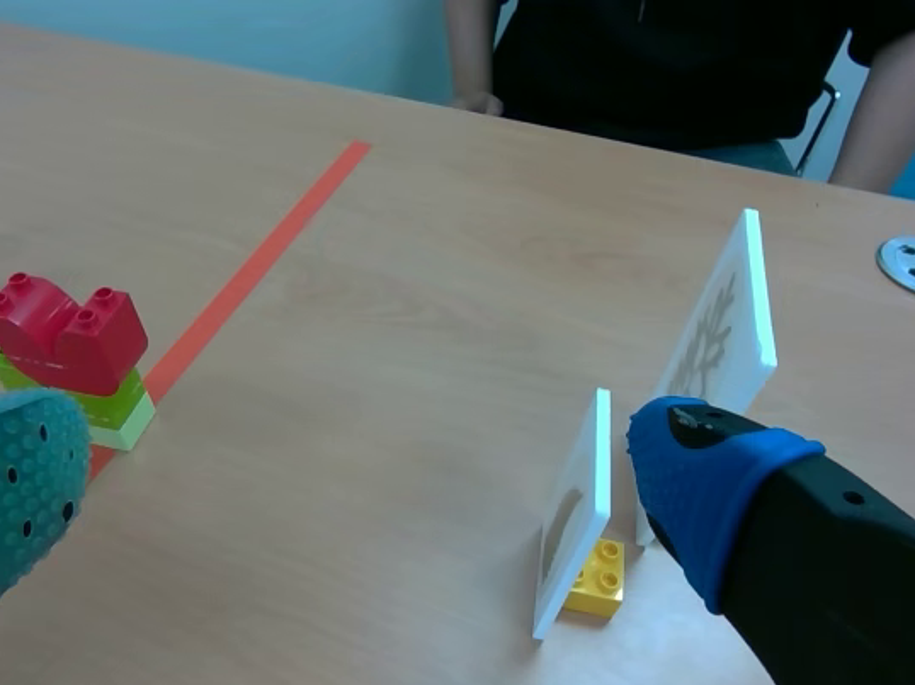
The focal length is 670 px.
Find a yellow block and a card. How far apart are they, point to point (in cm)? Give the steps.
Yellow block: at (599, 587), depth ~ 31.6 cm
Card: at (579, 509), depth ~ 26.4 cm
Difference in the image plane ~ 5.0 cm
Depth difference = 31.6 - 26.4 = 5.2 cm
Straight-line distance = sqrt(difference in the image plane**2 + depth difference**2) = sqrt(5.0**2 + 5.2**2) = 7.2 cm
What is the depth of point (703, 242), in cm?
52.7
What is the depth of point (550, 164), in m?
0.595
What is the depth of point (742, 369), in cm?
24.4
